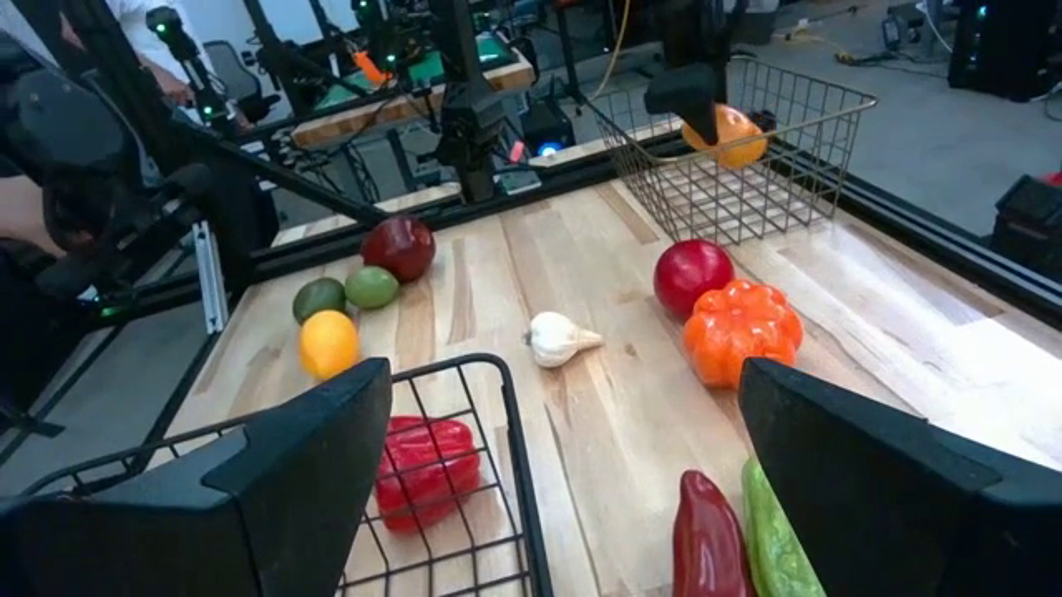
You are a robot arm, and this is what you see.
quick one: does the garlic at (555,339) move right or left to get to the red chili at (717,558)?
right
In the wrist camera image, does the green vegetable at (370,282) need to be moved right or left to be at the garlic at (555,339)?
right
can you tell me if the red chili at (717,558) is down or up from the garlic at (555,339) in the picture?
down
The direction from the red chili at (717,558) to the green vegetable at (370,282) in the image: down or up?
up
Quick one: the green vegetable at (370,282) narrower than 4 cm? (yes/no)
no
Using the red chili at (717,558) as the baseline, is the garlic at (555,339) closer to the camera or farther from it?
farther
In terms of distance from the camera, is the green vegetable at (370,282) closer or farther than the red chili at (717,558)?
farther
